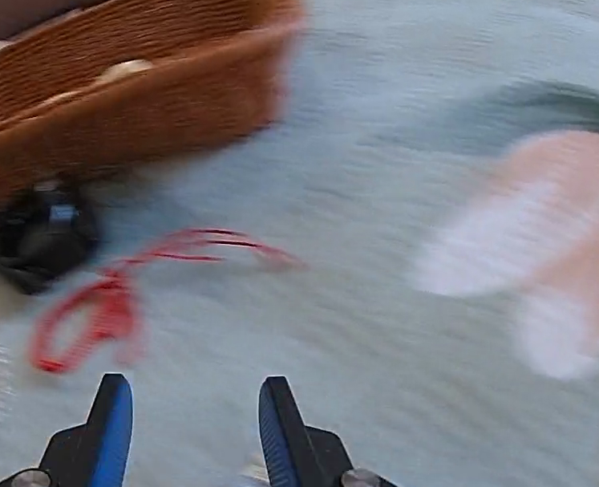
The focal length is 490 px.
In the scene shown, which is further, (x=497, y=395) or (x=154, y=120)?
(x=154, y=120)

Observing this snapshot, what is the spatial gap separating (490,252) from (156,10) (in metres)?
0.302

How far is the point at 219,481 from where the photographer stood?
0.146m

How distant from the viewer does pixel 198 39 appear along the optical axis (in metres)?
0.354

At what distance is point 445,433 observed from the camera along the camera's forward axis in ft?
0.478

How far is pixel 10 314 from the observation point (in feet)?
0.704

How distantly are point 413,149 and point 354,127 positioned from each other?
37mm

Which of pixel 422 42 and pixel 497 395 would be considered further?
pixel 422 42

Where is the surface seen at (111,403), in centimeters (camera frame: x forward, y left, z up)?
(9.8, 4.0, -3.5)

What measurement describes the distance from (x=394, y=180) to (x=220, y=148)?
0.100 m

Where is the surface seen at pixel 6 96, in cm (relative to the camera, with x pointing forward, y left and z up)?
(36.0, 24.8, 13.3)

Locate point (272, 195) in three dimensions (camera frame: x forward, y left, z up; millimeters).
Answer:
(235, 13, 23)

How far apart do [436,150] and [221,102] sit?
109 millimetres

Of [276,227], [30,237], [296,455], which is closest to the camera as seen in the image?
[296,455]

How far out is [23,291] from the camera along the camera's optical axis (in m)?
0.220

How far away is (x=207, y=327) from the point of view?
19.1cm

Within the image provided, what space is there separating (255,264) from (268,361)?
0.157 feet

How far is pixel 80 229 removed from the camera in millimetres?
211

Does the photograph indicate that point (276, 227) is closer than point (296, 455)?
No

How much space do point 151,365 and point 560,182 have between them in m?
0.196

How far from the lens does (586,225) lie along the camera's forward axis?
0.186 metres

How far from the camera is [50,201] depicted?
0.205 meters

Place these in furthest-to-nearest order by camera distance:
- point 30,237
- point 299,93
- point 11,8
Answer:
point 11,8 > point 299,93 > point 30,237
